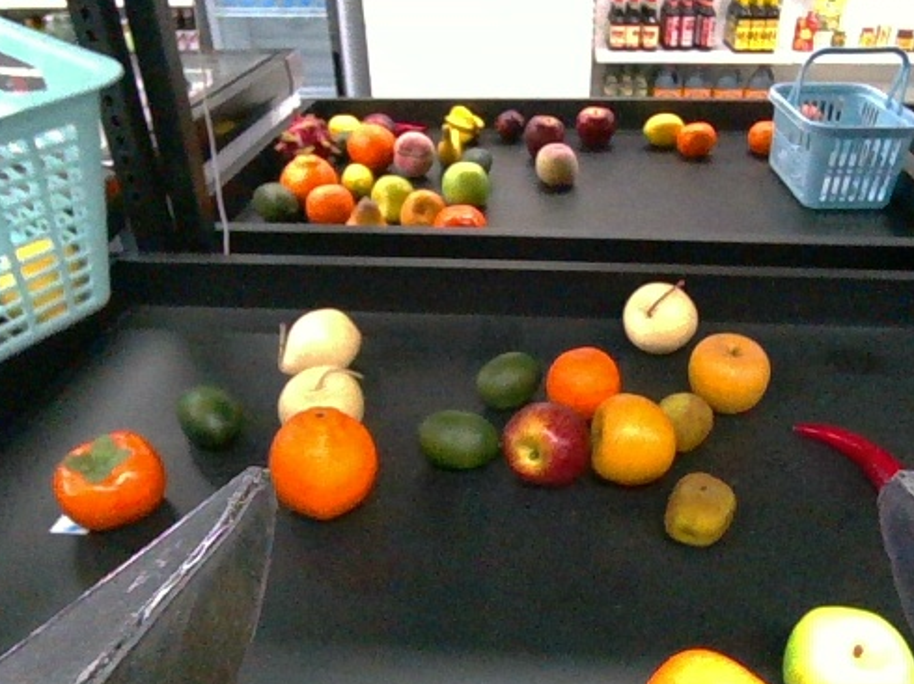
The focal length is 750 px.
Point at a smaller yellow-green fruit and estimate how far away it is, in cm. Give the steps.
Pixel: (683, 418)
Edges: (679, 393), (701, 444)
Size in pixels = sqrt((701 - 679)**2 + (444 - 393)**2) = 56 px
Actual size ~ 5.6 cm
Depth = focal length * actual size / size in pixels = 750 * 5.6 / 56 = 75.0 cm
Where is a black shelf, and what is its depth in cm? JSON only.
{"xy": [474, 679], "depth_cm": 54.4}
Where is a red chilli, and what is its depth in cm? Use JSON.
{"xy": [838, 446], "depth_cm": 75.0}
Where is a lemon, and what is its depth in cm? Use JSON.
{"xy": [698, 507], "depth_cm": 63.5}
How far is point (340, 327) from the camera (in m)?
0.853
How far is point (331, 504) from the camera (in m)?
0.652
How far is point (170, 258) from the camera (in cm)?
100.0
